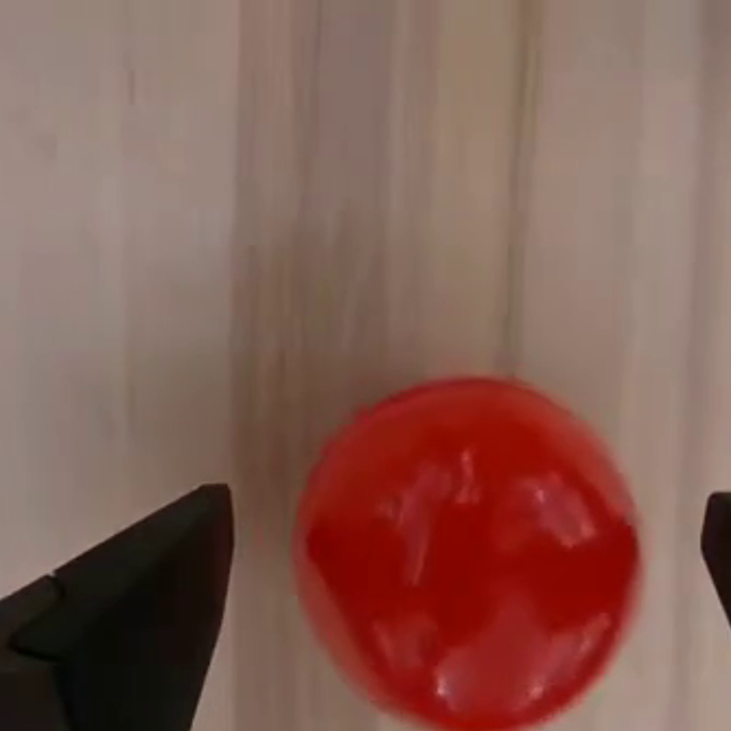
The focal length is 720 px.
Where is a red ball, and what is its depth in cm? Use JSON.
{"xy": [469, 554], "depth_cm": 10.0}
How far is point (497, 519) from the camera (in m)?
0.101
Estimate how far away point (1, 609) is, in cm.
6.7
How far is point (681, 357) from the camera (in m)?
0.143
